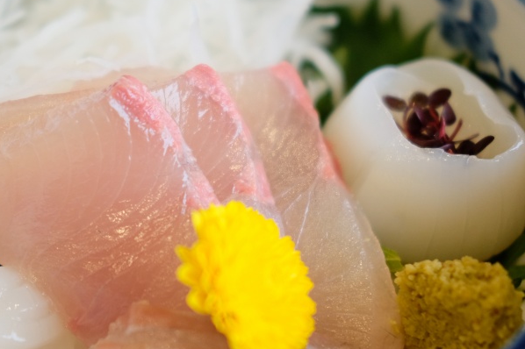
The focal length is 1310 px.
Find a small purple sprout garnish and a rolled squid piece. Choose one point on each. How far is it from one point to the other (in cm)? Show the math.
Small purple sprout garnish: pixel (434, 123), depth: about 24.6 cm
Rolled squid piece: pixel (434, 176), depth: about 23.7 cm
Difference in the image plane: about 1.0 cm
Depth difference = 24.6 - 23.7 = 0.9 cm
Total distance = sqrt(difference in the image plane^2 + depth difference^2) = sqrt(1.0^2 + 0.9^2) = 1.3 cm
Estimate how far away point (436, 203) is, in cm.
23.8
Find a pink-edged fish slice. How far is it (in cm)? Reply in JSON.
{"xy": [321, 217], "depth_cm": 23.4}
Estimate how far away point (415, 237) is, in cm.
24.2
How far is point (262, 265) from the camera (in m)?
0.21
